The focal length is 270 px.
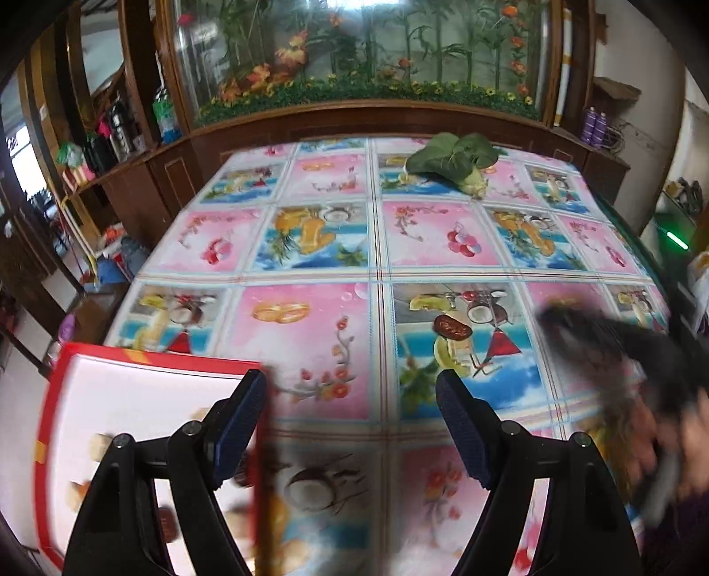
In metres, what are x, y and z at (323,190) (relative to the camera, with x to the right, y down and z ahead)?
(-0.040, -0.155, 0.365)

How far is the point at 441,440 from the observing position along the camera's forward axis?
0.517 feet

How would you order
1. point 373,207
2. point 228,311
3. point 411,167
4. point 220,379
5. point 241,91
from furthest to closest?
1. point 241,91
2. point 411,167
3. point 373,207
4. point 228,311
5. point 220,379

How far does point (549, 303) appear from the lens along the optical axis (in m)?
0.220

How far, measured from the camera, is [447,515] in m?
0.123

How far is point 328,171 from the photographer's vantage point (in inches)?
15.71

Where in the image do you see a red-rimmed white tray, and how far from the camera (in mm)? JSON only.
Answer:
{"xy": [146, 390], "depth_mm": 172}

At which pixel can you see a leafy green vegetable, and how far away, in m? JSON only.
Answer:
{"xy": [452, 162], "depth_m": 0.325}

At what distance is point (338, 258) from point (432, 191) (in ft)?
0.623

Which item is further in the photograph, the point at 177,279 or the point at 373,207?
the point at 373,207

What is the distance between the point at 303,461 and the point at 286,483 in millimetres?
20

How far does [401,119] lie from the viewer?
37.22 inches

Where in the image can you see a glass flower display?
(355,58)

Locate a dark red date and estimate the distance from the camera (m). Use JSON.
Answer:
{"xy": [451, 327], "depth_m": 0.213}

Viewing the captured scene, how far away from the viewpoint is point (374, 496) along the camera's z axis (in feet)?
0.449

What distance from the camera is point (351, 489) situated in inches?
5.53

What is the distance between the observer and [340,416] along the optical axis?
174 mm

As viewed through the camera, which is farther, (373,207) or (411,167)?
(411,167)

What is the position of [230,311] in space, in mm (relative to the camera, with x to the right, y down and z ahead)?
(-112, 10, 236)

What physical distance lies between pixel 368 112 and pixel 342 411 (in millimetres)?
1129

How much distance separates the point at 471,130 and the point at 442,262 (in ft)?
3.552
